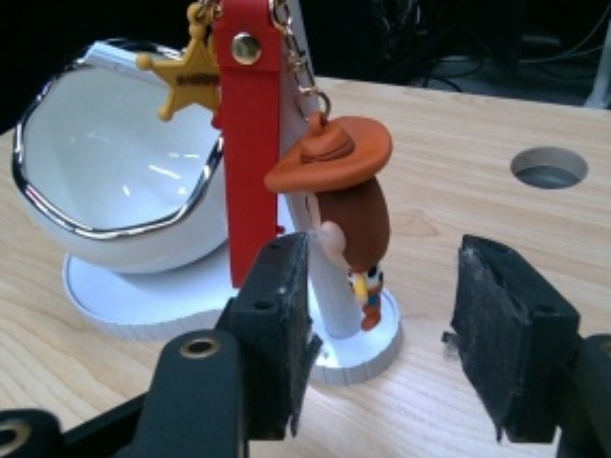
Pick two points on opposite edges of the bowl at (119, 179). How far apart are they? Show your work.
Actual size ≈ 13.1 cm
Edge pixels: (38, 96), (215, 248)
Size in pixels = √((215 - 38)² + (248 - 96)²) = 233 px
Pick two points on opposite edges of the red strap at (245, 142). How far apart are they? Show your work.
Actual size ≈ 1.6 cm
Edge pixels: (224, 144), (277, 140)
Size in pixels = √((277 - 224)² + (144 - 140)²) = 53 px
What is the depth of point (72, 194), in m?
0.28
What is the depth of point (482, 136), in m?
0.36
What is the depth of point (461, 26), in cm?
173.3
